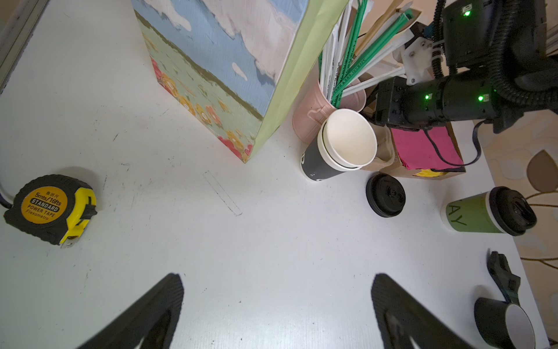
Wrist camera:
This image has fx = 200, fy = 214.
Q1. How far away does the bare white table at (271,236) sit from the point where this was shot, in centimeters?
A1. 33.5

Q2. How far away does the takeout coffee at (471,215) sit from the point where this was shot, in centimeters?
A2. 41.3

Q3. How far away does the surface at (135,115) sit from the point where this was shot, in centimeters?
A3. 32.4

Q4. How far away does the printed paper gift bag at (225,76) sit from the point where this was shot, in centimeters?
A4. 21.8

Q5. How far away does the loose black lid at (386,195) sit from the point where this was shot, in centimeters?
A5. 40.5

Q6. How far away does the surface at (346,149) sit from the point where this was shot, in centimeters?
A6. 28.5

